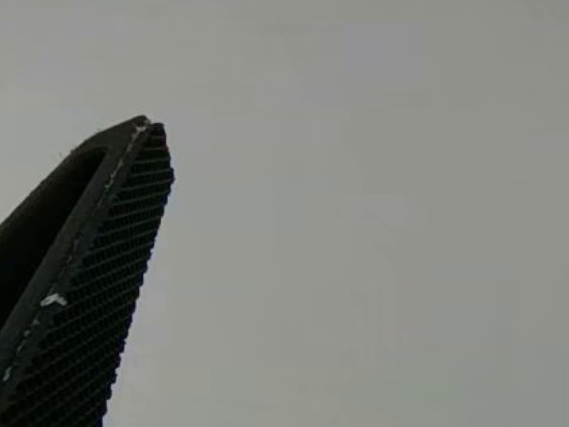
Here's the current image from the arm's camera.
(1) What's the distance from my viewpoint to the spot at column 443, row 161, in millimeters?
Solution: Approximately 343 millimeters
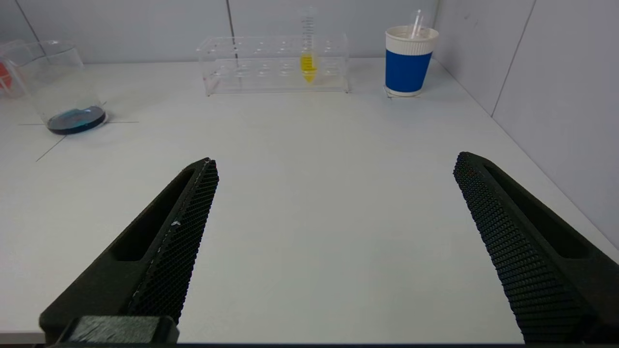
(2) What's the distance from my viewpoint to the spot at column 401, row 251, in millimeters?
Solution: Approximately 266 millimeters
